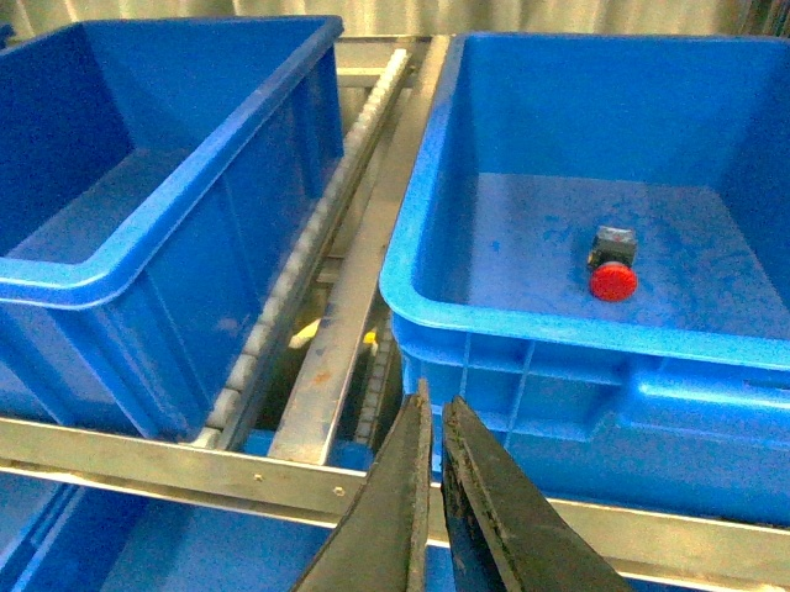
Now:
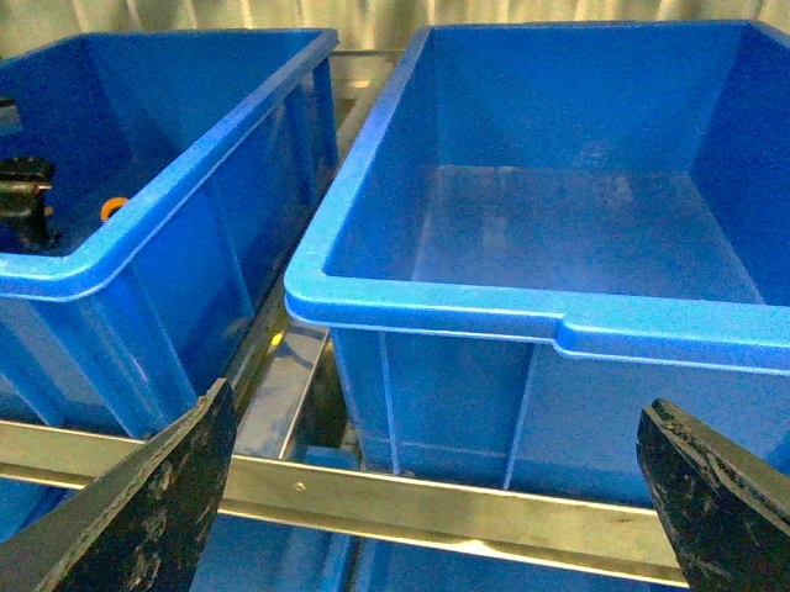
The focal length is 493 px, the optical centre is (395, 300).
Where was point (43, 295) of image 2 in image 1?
[59, 303]
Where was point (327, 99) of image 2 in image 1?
[332, 88]
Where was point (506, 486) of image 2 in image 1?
hidden
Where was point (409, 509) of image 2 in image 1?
hidden
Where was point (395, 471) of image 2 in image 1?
hidden
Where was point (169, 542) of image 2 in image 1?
on the gripper
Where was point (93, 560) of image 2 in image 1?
on the gripper
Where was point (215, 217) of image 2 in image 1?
[225, 215]
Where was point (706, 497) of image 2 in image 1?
on the gripper
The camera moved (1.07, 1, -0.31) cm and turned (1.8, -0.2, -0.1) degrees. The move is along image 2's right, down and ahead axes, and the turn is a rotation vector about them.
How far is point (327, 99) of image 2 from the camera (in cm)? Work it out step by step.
Same point in image 1: (332, 88)
Lens distortion: small
Without the rotation = (332, 88) rotated by (-1.8, 0.2, 0.1) degrees = (335, 106)
Parallax in x = 335 - 327 = 8 px, too small to triangulate
Depth: about 60.7 cm
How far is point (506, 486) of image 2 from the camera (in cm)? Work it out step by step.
Same point in image 1: hidden, so can't triangulate
Depth: about 28.9 cm
